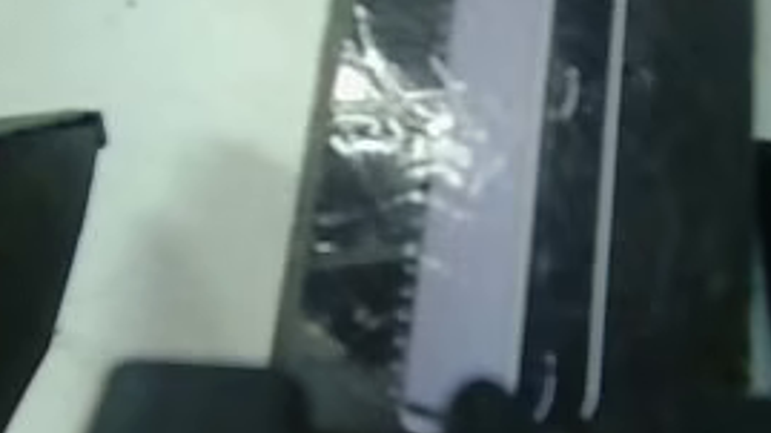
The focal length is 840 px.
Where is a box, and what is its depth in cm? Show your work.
Position in the image: (528, 205)
Edges: (319, 83), (748, 97)
Size in pixels = √((748 - 319)² + (97 - 83)²) = 429 px
True size ≈ 5.2 cm
Distance = focal length · true size / size in pixels = 840 · 5.2 / 429 = 10.2 cm
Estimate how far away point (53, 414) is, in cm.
12.5
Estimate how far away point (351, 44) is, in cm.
10.6
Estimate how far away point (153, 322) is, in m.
0.128
